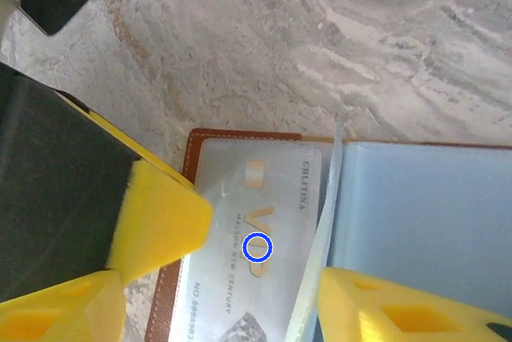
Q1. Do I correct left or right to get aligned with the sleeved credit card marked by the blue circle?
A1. In the photo, the sleeved credit card marked by the blue circle is found to the right of the gripper.

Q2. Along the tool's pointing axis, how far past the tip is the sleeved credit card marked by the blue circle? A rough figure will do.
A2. Along the tool axis, the sleeved credit card marked by the blue circle sits beyond the tool tip by 49 mm.

